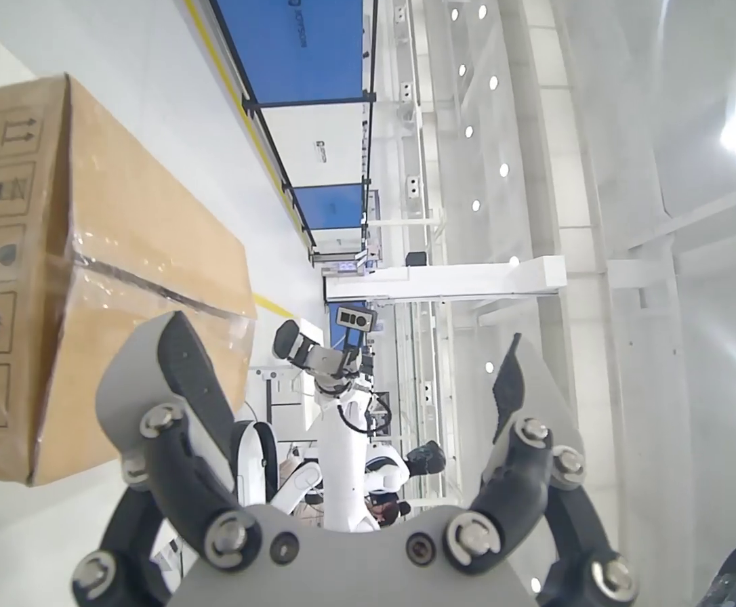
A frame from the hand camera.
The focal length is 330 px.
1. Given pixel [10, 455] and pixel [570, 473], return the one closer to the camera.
pixel [570, 473]
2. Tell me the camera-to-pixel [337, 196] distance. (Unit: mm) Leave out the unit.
4445
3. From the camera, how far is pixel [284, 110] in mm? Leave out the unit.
2937
